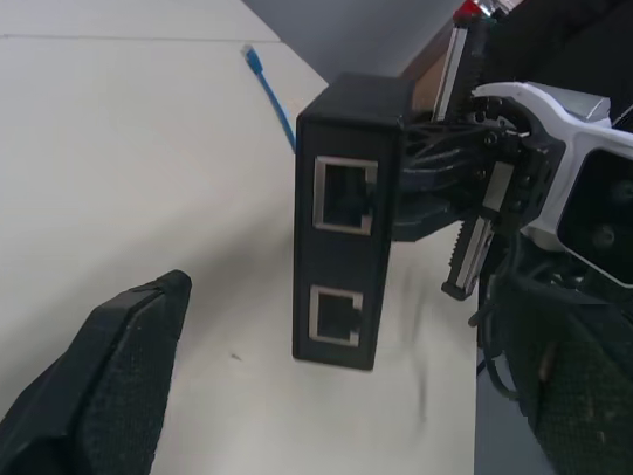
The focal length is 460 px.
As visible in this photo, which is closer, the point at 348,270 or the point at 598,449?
the point at 598,449

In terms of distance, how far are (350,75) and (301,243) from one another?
0.046m

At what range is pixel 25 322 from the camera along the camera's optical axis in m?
0.168

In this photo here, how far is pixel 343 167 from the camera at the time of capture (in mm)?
94

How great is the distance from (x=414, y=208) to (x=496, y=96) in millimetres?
63

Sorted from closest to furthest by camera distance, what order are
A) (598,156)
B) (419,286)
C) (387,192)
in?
(387,192), (598,156), (419,286)

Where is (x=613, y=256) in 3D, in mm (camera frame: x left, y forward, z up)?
(-99, 155, -6)

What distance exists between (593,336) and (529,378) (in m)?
0.019

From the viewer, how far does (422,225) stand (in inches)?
6.28

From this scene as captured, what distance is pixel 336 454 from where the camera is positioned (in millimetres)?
223

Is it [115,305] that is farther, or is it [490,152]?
[490,152]

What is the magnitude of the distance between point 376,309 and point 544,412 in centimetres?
4.3

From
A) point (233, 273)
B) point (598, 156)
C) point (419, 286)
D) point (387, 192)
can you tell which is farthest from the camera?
point (419, 286)

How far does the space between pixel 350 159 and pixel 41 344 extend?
14.2 centimetres

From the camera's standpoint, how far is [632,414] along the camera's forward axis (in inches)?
2.41

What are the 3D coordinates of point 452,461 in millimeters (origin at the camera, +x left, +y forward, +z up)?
(-83, 280, -138)

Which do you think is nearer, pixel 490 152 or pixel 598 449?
pixel 598 449

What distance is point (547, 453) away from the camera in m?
0.078

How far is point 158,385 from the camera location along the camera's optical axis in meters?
0.082

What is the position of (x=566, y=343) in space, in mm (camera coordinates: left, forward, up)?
(-40, 74, -17)

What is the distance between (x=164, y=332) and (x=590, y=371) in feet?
0.235

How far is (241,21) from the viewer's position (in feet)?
1.885

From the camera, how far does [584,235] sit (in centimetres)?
16.1
